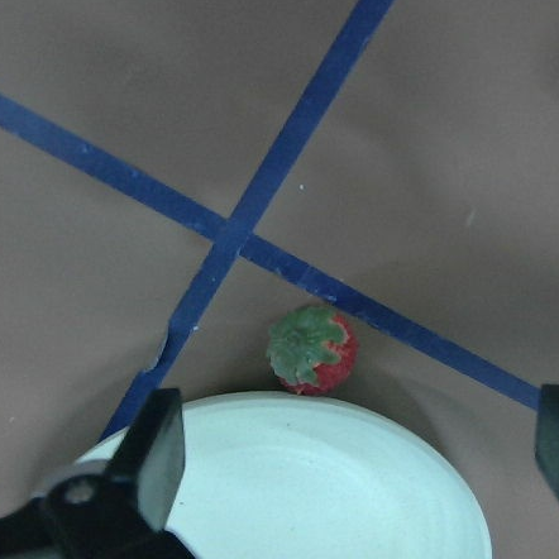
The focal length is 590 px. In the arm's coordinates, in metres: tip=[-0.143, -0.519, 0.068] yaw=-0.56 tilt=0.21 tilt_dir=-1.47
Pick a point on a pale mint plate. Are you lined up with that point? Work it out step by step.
Pale mint plate: at (319, 490)
Going straight down, the gripper lands at: (334, 313)
Gap right in the image ≈ -0.006 m
Gap up in the image ≈ -0.089 m
Image right, in the arm's axes = (cos(yaw), sin(yaw)) = (cos(-0.56), sin(-0.56)) = (0.847, -0.531)
Image up, in the arm's axes = (-sin(yaw), cos(yaw)) = (0.531, 0.847)
Move = gap right × image right + gap up × image up = -0.006 × (0.847, -0.531) + (-0.089) × (0.531, 0.847) = (-0.052, -0.072) m
Goal = tip + move = (-0.143, -0.519) + (-0.052, -0.072) = (-0.195, -0.591) m
Length of the move = √((-0.052)² + (-0.072)²) = 0.089 m
Lined up (within 0.02 m)? 0.089 ≥ 0.02, so no
